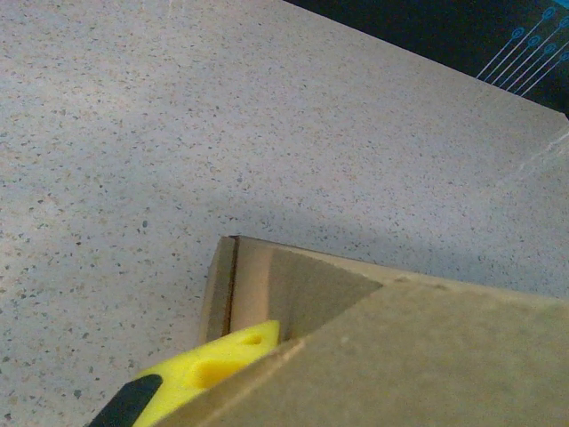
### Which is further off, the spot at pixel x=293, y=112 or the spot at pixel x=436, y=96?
the spot at pixel x=436, y=96

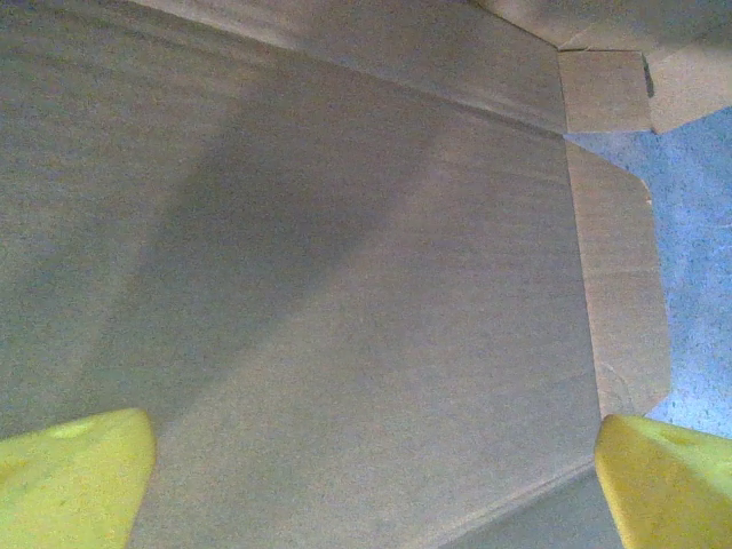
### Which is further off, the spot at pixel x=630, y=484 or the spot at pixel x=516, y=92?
the spot at pixel x=516, y=92

